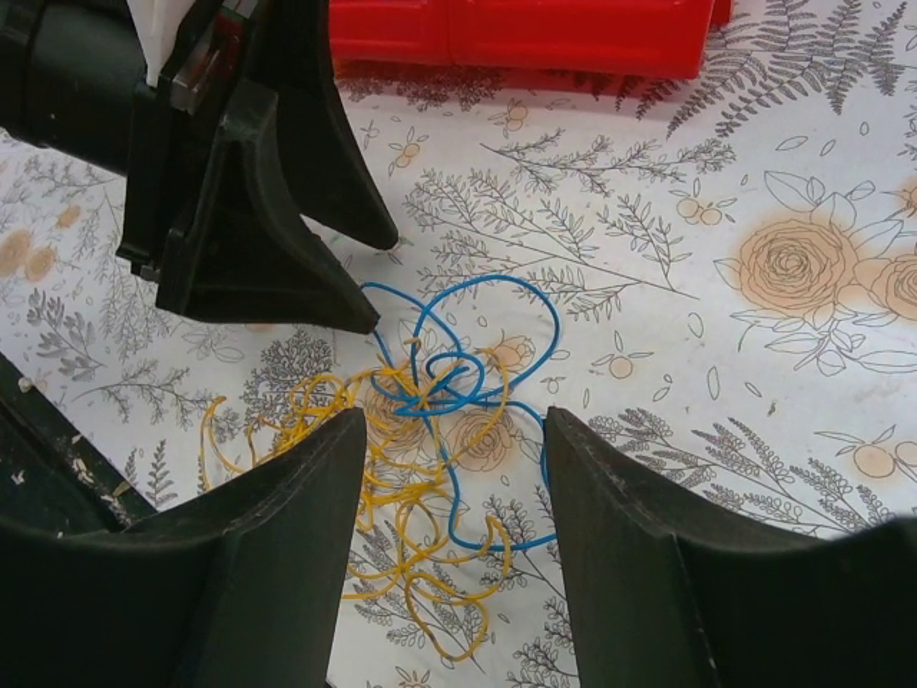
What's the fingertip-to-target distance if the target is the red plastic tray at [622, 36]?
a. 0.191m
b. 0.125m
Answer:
a
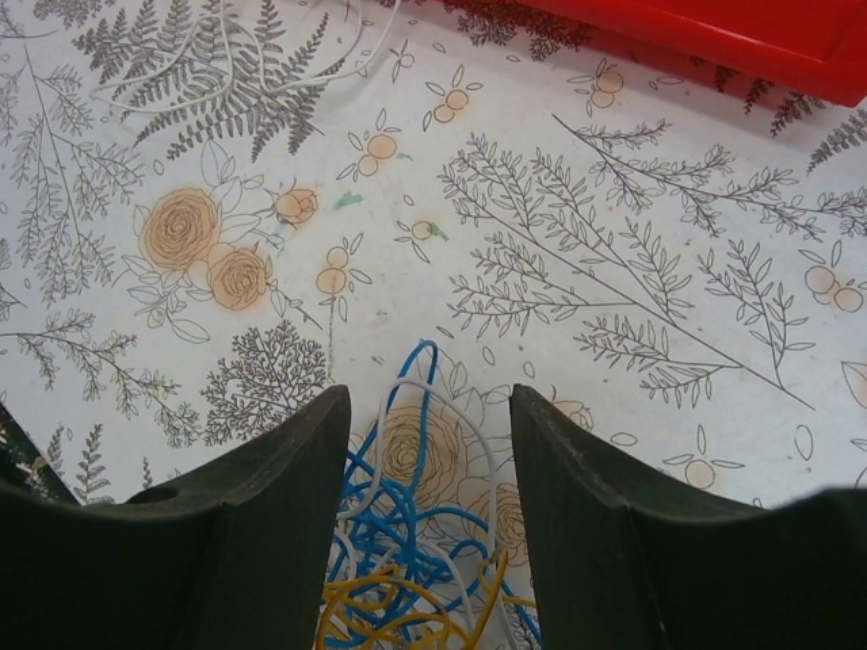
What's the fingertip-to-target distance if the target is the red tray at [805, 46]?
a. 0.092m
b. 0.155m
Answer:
b
